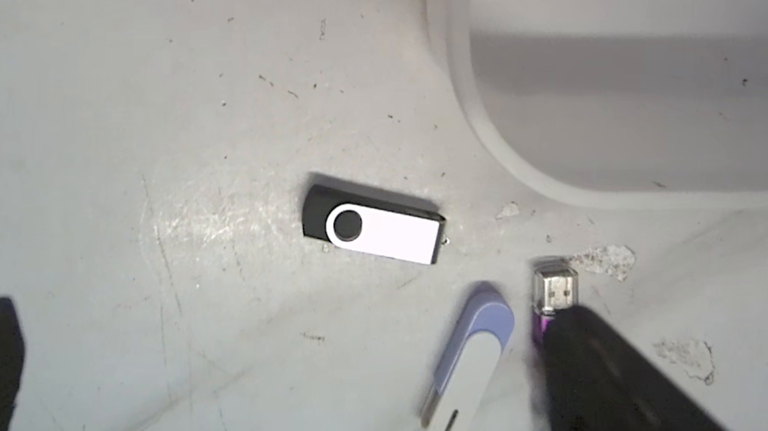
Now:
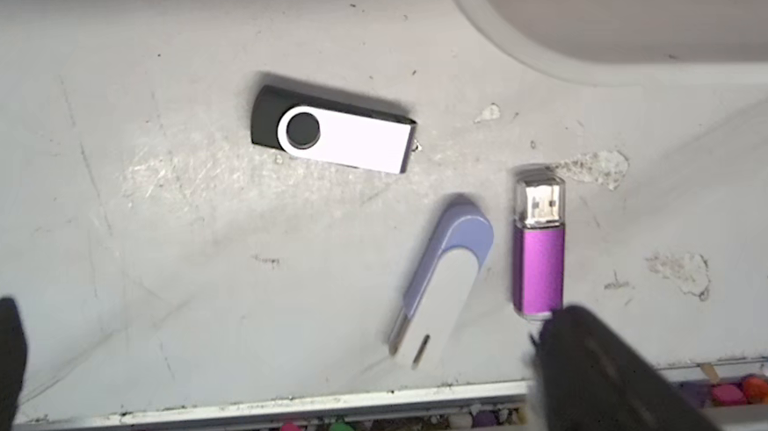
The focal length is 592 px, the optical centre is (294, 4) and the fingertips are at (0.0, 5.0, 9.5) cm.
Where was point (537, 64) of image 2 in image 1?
[543, 189]
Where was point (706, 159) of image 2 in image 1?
[706, 254]
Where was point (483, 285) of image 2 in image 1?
[506, 366]
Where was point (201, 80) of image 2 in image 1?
[261, 179]
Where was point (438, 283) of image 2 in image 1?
[466, 362]
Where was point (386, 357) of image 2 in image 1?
[418, 429]
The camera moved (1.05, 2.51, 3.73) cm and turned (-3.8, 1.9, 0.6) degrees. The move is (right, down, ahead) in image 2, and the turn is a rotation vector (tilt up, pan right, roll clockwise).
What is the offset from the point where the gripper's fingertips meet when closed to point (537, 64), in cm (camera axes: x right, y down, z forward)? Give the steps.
Match in image 1: (543, 189)
Lens distortion: small, but non-square pixels can throw off triangulation
Depth: about 13.7 cm
Right of the camera = (x - centre x) * depth / focal length = (537 - 294) * 13.7 / 592 = 5.6 cm
Down from the camera = (y - centre y) * depth / focal length = (64 - 4) * 13.7 / 592 = 1.4 cm
From the fingertips = (right, down, depth) - fingertips = (5.6, 1.4, 13.7) - (0.0, 5.0, 9.5) = (5.6, -3.6, 4.2) cm
Between the fingers? no
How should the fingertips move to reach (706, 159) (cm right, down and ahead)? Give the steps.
Match in image 1: (706, 254)
Lens distortion: small, but non-square pixels can throw off triangulation
Depth: about 22.0 cm
Right of the camera: about 15.4 cm
Down from the camera: about 5.4 cm
From the fingertips = (right, down, depth) - fingertips = (15.4, 5.4, 22.0) - (0.0, 5.0, 9.5) = (15.4, 0.4, 12.5) cm
Between the fingers? no
